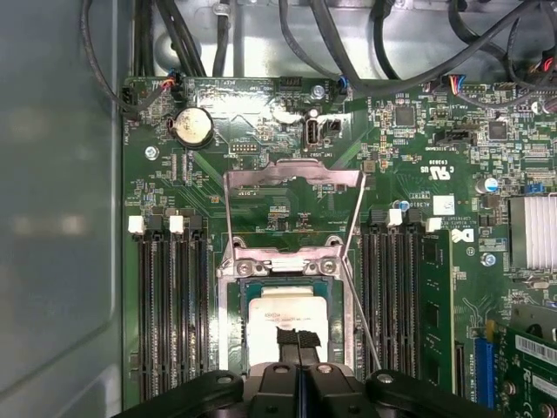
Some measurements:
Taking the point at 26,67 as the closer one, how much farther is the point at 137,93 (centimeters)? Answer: 7.8
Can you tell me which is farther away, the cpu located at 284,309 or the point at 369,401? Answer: cpu located at 284,309
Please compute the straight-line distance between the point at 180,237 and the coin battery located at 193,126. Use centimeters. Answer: 6.1
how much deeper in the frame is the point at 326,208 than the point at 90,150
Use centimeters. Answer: 3.9
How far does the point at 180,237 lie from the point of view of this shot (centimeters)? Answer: 18.8
